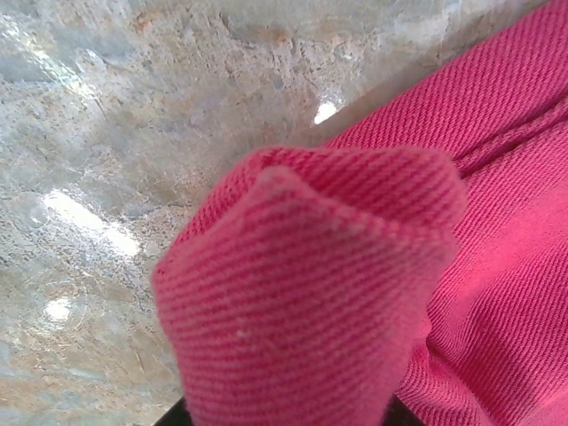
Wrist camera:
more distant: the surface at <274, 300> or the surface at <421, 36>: the surface at <421, 36>
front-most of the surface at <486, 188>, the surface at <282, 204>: the surface at <282, 204>
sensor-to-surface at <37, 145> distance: 7.8 cm
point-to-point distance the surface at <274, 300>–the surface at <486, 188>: 6.9 cm
